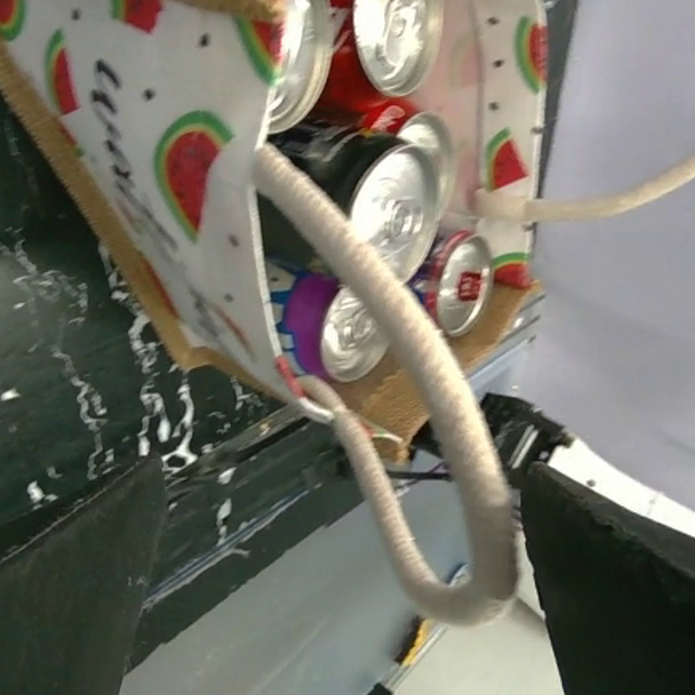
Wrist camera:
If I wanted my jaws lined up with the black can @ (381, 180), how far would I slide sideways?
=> Close to 1.3 centimeters to the right.
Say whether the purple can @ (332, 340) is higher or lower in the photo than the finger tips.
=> In the photo, the purple can @ (332, 340) appears higher than the finger tips.
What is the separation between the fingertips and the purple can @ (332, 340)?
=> Distance is 13.0 centimeters.
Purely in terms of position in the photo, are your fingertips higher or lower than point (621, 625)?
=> The fingertips are higher in the photo.
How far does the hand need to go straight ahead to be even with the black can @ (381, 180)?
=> The black can @ (381, 180): 10.8 centimeters.
